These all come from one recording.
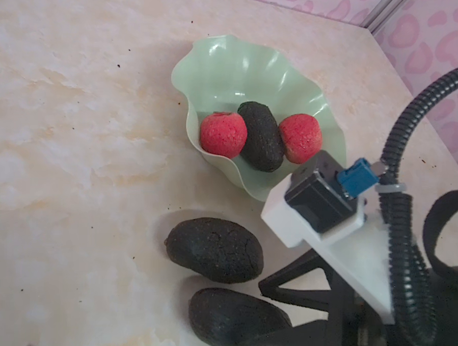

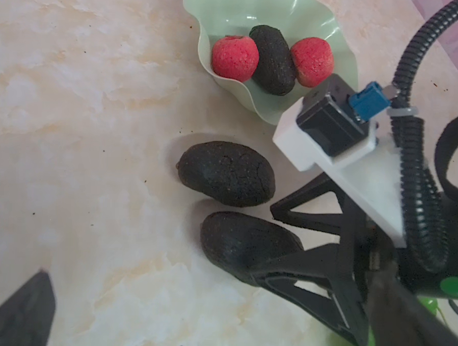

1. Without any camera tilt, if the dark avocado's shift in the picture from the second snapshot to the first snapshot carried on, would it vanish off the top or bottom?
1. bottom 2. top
1. bottom
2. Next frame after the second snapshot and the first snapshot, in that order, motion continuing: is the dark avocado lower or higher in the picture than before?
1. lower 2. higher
1. lower
